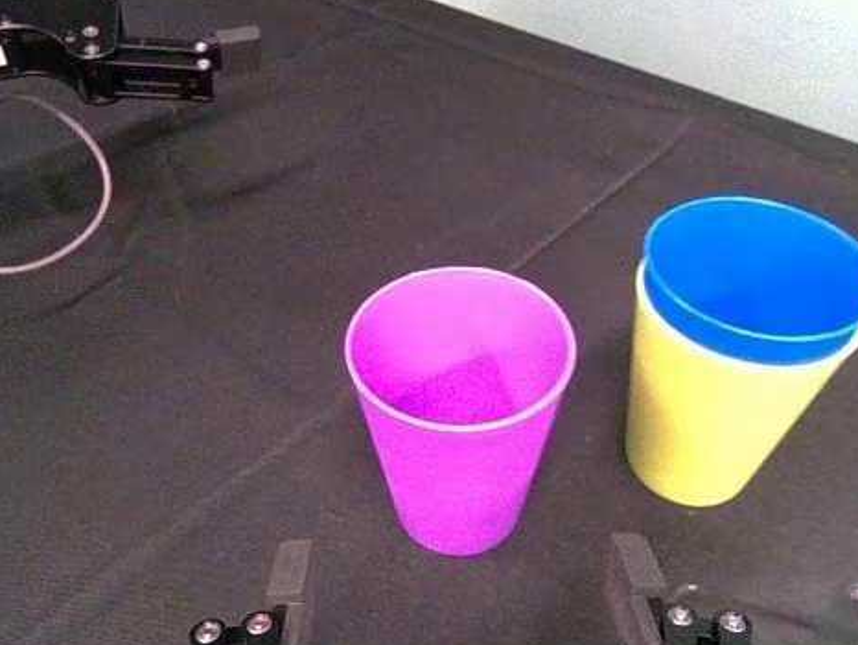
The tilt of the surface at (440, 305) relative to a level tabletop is 84°.
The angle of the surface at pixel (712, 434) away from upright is 7°.
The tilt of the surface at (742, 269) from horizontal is 80°.
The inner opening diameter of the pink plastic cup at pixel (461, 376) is 2.3in.
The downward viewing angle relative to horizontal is 44°.
